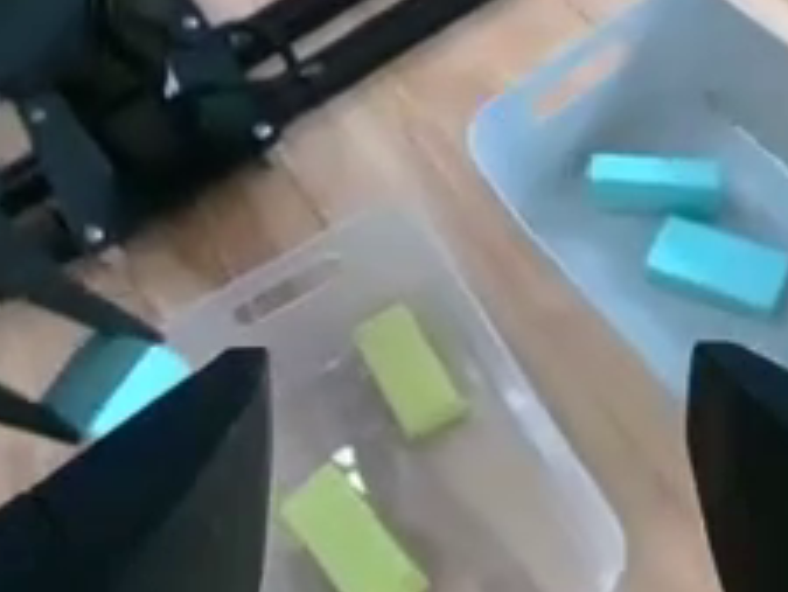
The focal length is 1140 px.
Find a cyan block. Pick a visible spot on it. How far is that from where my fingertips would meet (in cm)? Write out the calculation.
Where the fingertips would meet: at (498, 389), depth ≈ 10.9 cm
Cyan block: at (709, 264), depth ≈ 51.3 cm
Forward = object depth - fingertip depth = 51.3 - 10.9 = 40.4 cm
Right of the fingertips ≈ 13.4 cm
Down from the fingertips ≈ 1.3 cm
Straight-line distance = √(forward² + right² + down²) = √(40.4² + 13.4² + 1.3²) = 42.6 cm
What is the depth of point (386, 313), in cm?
54.4
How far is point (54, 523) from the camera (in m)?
0.070
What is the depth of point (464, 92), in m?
0.633
